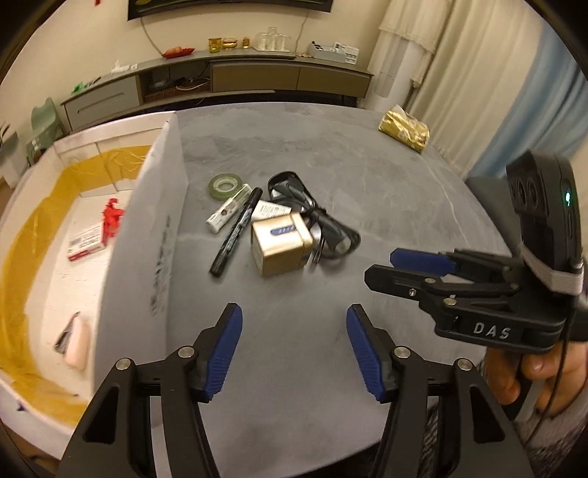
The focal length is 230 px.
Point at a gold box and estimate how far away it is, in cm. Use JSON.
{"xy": [280, 241], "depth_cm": 21.4}
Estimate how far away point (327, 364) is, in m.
0.20
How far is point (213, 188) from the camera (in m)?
0.29
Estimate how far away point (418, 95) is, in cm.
133.2
